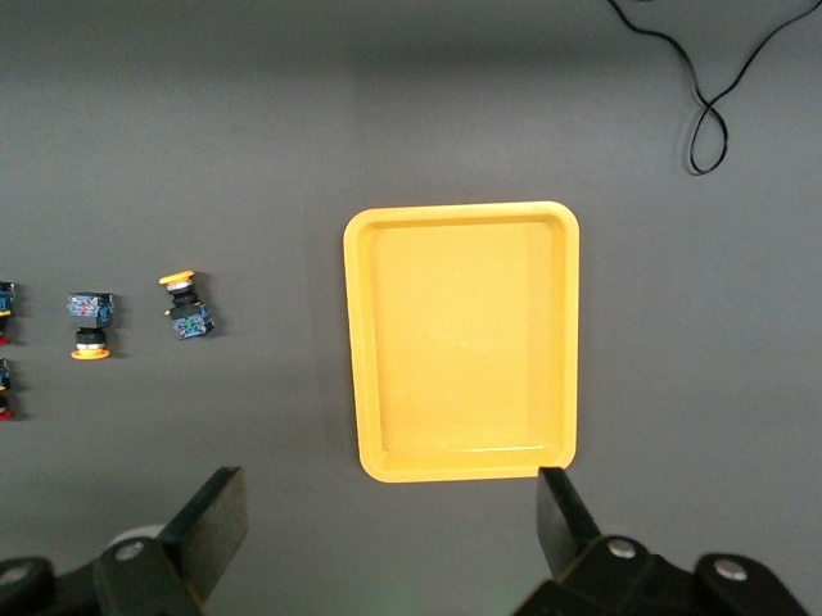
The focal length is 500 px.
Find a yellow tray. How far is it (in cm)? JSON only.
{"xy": [463, 213], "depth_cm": 55.6}
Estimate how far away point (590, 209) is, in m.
0.58
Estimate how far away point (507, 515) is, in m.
0.65
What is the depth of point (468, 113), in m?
0.56
